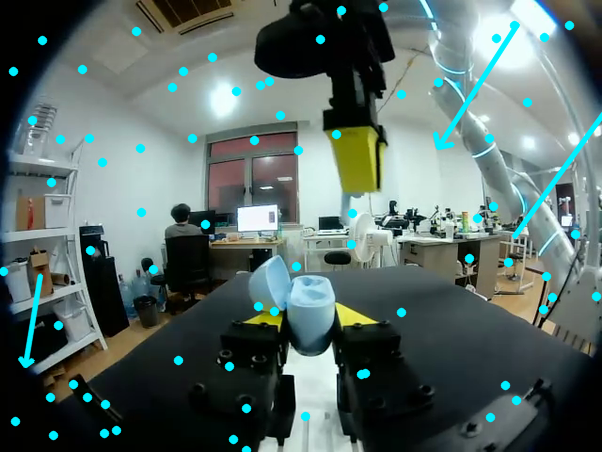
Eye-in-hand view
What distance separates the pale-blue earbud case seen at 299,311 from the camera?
0.3 ft
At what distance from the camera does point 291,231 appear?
8.3 ft
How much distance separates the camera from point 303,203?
8.9 ft
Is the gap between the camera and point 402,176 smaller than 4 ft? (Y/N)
N
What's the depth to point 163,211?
7.1 ft
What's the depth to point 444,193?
7.9 ft
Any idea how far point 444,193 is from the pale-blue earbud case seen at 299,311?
10.2 ft
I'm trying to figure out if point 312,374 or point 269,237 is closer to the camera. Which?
point 312,374
